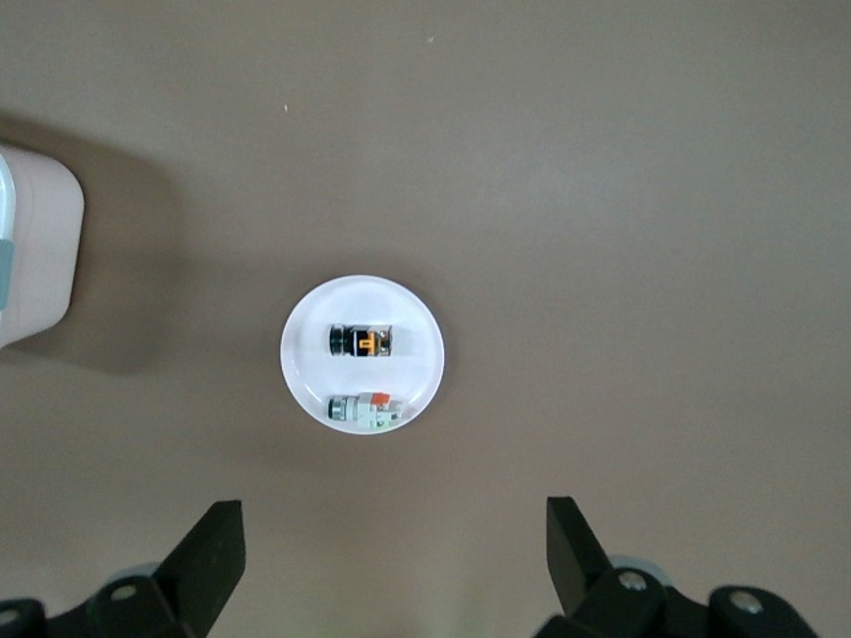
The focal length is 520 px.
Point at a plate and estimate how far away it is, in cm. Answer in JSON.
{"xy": [355, 299], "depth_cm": 57.5}
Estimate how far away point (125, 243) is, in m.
0.577
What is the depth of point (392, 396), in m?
0.596
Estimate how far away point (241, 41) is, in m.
0.533
